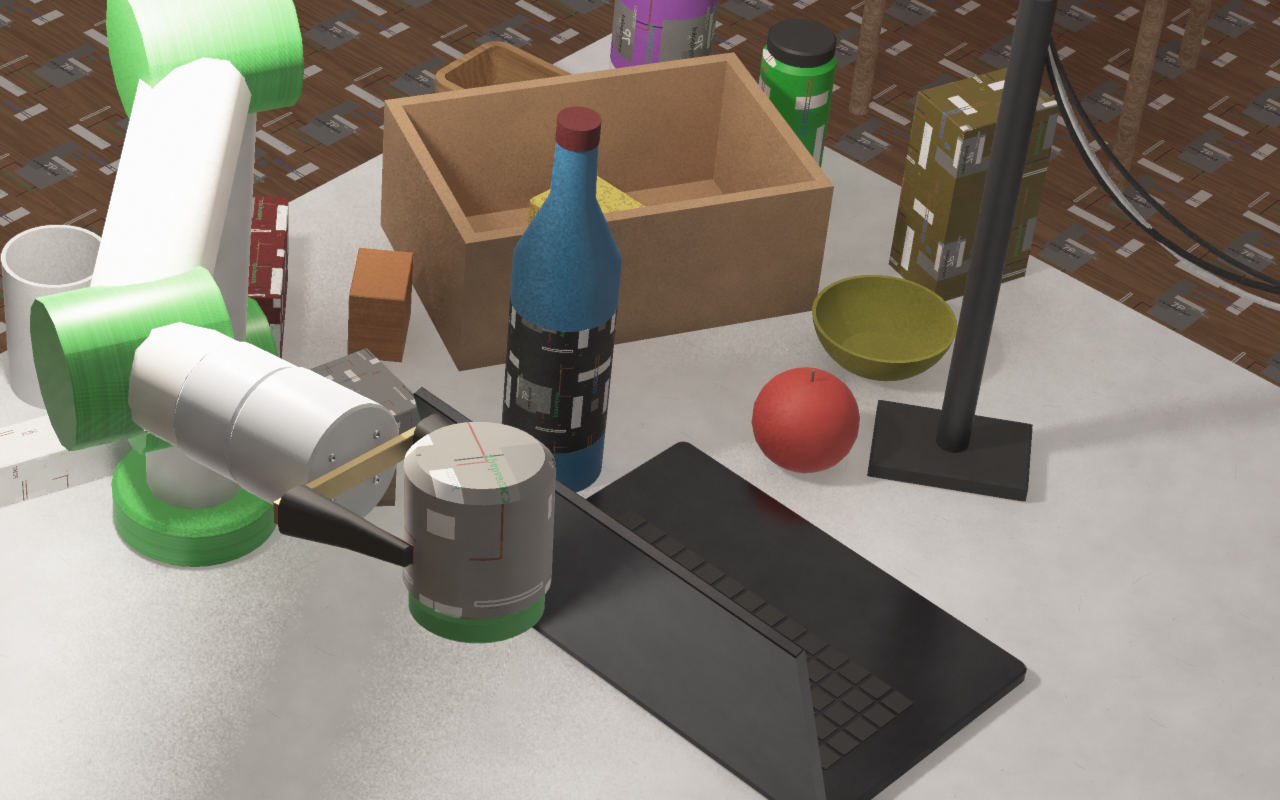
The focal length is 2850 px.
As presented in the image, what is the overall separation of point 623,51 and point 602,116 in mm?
139

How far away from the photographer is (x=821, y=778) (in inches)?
70.07

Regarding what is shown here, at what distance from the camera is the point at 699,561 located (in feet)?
6.59

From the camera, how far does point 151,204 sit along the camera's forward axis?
1.65m

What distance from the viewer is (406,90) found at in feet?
13.06

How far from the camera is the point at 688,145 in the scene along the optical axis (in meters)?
2.37

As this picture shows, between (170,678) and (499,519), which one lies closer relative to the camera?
(499,519)

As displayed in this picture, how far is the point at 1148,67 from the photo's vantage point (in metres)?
3.80

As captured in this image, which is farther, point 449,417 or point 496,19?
point 496,19

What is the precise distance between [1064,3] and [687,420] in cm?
233.8

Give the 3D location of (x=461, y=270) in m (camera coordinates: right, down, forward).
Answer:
(-0.133, -0.096, 2.124)

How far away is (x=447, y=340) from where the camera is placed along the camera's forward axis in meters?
2.19

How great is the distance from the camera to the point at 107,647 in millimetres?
1911

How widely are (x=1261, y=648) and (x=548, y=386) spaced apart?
0.54 metres

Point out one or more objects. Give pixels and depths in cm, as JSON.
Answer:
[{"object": "bottle", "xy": [565, 311], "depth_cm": 196.7}, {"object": "jar", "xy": [478, 531], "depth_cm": 145.0}]

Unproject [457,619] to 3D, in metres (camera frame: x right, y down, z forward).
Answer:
(-0.095, 0.114, 1.483)

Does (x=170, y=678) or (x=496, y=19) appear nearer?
(x=170, y=678)

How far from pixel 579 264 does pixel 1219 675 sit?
528mm
